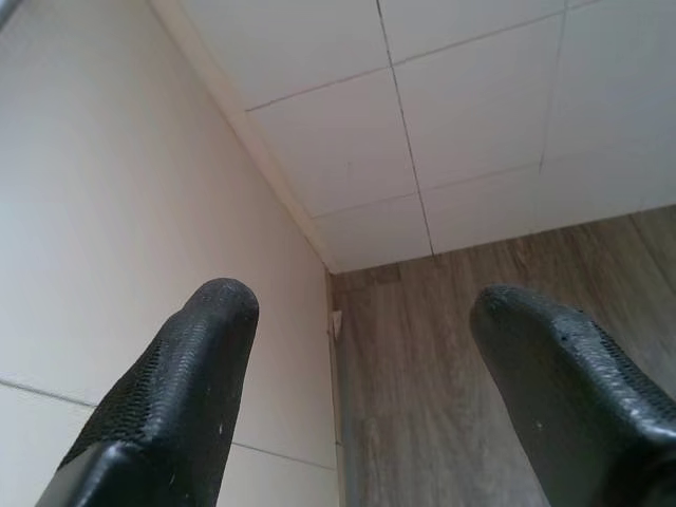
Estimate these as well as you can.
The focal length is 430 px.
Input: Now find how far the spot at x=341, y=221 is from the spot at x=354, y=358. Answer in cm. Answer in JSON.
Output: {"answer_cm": 27.2}
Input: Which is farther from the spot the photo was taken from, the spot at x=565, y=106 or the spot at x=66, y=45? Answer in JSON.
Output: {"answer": "spot at x=565, y=106"}
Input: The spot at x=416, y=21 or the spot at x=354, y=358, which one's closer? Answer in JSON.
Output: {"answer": "spot at x=416, y=21"}
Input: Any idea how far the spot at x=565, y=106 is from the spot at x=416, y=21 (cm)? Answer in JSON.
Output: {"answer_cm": 26.4}
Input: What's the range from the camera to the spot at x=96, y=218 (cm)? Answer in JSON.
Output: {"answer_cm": 29.4}
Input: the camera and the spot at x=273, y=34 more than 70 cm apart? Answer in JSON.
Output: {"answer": false}
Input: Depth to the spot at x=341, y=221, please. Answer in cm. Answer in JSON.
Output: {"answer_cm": 79.5}
